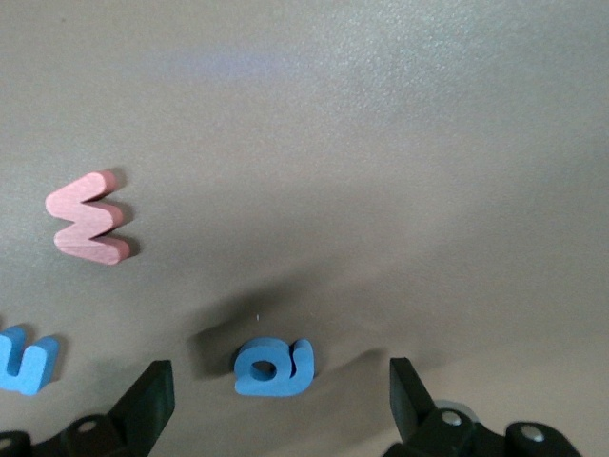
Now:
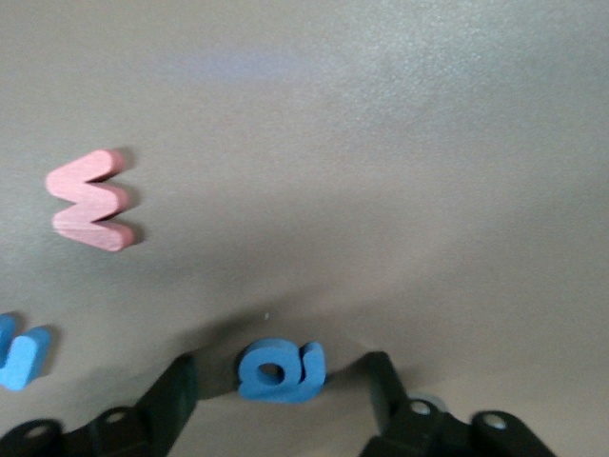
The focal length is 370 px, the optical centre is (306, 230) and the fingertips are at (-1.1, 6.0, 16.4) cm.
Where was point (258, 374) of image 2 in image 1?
[252, 371]
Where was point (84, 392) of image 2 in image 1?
[92, 394]
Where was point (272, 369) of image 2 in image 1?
[265, 366]
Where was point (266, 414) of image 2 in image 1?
[263, 407]
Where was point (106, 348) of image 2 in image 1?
[110, 353]
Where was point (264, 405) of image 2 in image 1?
[261, 398]
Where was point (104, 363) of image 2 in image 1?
[109, 366]
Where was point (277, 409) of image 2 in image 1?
[272, 402]
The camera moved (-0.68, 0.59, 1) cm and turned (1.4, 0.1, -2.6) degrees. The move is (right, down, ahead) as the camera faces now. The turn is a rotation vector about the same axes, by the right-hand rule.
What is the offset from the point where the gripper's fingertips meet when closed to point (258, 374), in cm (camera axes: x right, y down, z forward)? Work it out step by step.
Match in image 1: (252, 371)
Lens distortion: small
Corrected for the turn = (252, 371) rotated by (-1.4, -0.1, 2.6) degrees = (244, 379)
Shift in x = 244 - 258 = -14 px
Pixels from centre = 244 - 306 = -62 px
Depth = (focal length · move right - pixels from centre · move ahead) / shift = (370 · (-0.68) - (-62) · 1) / (-14) = (-251.6 - (-62)) / (-14) = -189.6 / (-14) = 13.5 cm
Right of the camera = (x - centre x) · depth / focal length = (258 - 306) · 13.5 / 370 = -1.8 cm
Down from the camera = (y - centre y) · depth / focal length = (374 - 230) · 13.5 / 370 = 5.3 cm
Offset = (right, down, depth) - fingertips = (-1.8, 5.3, 13.5) - (-1.1, 6.0, 16.4) = (-0.7, -0.7, -2.9) cm
Between the fingers? maybe
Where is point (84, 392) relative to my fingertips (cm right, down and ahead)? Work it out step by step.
Match in image 1: (92, 394)
Lens distortion: small
Corrected for the turn = (92, 394) rotated by (-1.4, -0.1, 2.6) degrees = (81, 395)
Shift in x = 81 - 84 = -3 px, too small to triangulate
Estimated depth ≈ 14.9 cm
Right of the camera ≈ -9.1 cm
Down from the camera ≈ 6.6 cm
Offset = (right, down, depth) - fingertips = (-9.1, 6.6, 14.9) - (-1.1, 6.0, 16.4) = (-8.0, 0.6, -1.5) cm
Between the fingers? no
